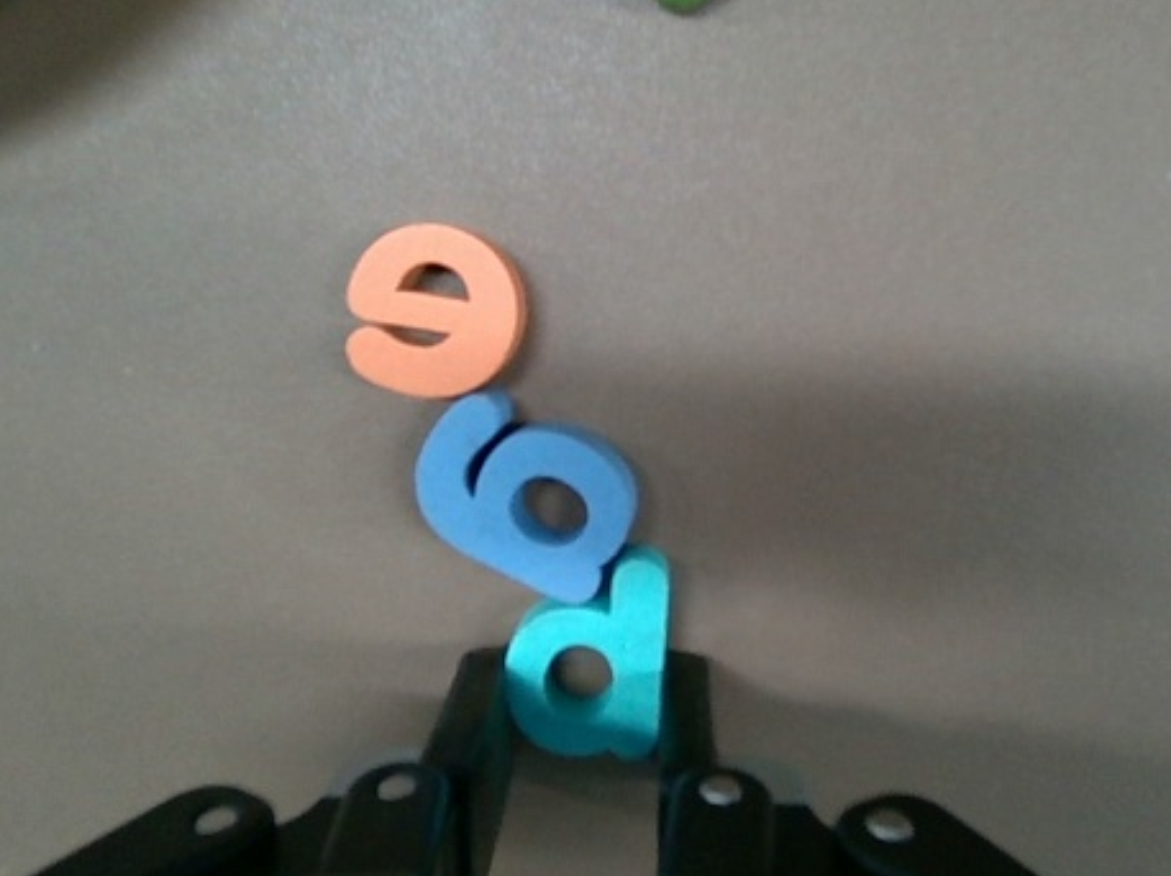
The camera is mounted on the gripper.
How wide do my fingers need to spread to hold the orange letter located at (434, 308)? Reply in plain English. Answer: Side to side, the width of the orange letter located at (434, 308) is about 2.6 centimeters.
Checking: how far is the orange letter located at (434, 308) from my camera right now? Reply in plain English. Answer: Judging by eye, the orange letter located at (434, 308) is 14.3 centimeters from the camera.
